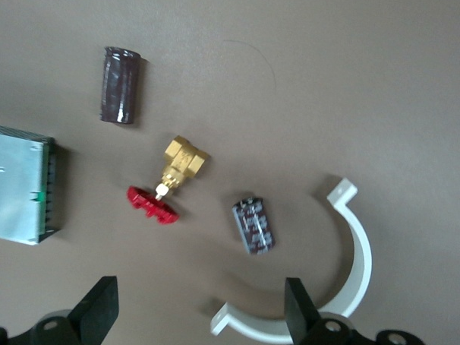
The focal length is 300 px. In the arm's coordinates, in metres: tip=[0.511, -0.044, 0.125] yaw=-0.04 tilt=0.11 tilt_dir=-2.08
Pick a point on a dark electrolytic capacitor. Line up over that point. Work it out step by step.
Dark electrolytic capacitor: at (121, 64)
Spot straight below the gripper: (216, 220)
Gap right in the image ≈ -0.074 m
Gap up in the image ≈ 0.145 m
Image right, in the arm's axes = (cos(yaw), sin(yaw)) = (cos(-0.04), sin(-0.04)) = (0.999, -0.040)
Image up, in the arm's axes = (-sin(yaw), cos(yaw)) = (0.040, 0.999)
Move = gap right · image right + gap up · image up = -0.074 · (0.999, -0.040) + 0.145 · (0.040, 0.999) = (-0.068, 0.148) m
Target = tip + move = (0.511, -0.044) + (-0.068, 0.148) = (0.443, 0.104) m
Length of the move = √((-0.068)² + 0.148²) = 0.163 m
Lined up already (within 0.02 m)? 0.163 ≥ 0.02, so no
